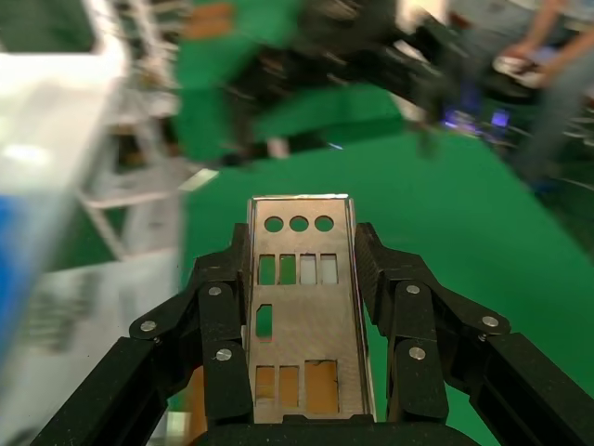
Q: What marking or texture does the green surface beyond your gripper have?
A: The green surface looks plain and evenly coloured, with no clear pattern on it.
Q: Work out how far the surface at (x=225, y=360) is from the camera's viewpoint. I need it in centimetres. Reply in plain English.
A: The depth is 9.5 centimeters.
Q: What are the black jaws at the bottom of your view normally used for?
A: Gripping and holding objects
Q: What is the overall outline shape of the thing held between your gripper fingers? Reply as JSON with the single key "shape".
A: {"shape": "rectangle"}
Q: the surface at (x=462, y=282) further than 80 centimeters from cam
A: no
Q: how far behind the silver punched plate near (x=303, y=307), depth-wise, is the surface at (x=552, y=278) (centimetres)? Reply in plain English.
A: 43.1 centimeters behind.
